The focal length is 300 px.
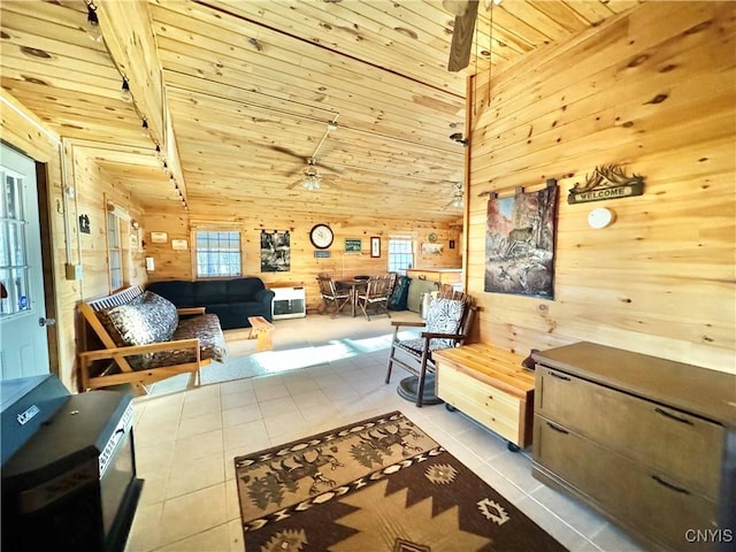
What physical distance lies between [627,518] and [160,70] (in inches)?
168

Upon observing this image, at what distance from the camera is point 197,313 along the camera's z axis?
15.0 ft

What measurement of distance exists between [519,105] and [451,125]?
1.59 meters

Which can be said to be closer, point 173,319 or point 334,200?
point 173,319

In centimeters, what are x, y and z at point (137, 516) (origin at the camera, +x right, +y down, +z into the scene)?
(-114, 120, 147)

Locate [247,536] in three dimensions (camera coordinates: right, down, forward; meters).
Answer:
(-0.56, 1.21, 1.38)

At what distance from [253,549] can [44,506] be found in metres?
0.80

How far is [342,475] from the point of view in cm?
176

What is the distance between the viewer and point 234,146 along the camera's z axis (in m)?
4.01

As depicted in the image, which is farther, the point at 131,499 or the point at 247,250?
the point at 247,250

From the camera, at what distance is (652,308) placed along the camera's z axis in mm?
1647

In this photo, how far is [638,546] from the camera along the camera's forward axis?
1.34 m

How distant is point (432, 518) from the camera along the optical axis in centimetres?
148

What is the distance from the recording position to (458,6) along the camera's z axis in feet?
4.13

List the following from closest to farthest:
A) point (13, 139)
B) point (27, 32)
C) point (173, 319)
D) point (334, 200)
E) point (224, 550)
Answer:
point (27, 32), point (224, 550), point (13, 139), point (173, 319), point (334, 200)

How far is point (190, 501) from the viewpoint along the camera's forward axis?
1.57 metres

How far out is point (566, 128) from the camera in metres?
2.02

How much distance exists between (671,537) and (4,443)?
2.46 m

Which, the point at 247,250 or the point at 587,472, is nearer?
the point at 587,472

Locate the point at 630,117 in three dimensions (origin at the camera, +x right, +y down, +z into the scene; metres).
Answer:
(1.53, -0.92, 1.72)

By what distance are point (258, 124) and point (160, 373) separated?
2.89m

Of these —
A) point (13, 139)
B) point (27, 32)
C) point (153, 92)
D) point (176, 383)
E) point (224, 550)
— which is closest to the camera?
point (27, 32)

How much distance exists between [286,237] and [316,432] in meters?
4.86
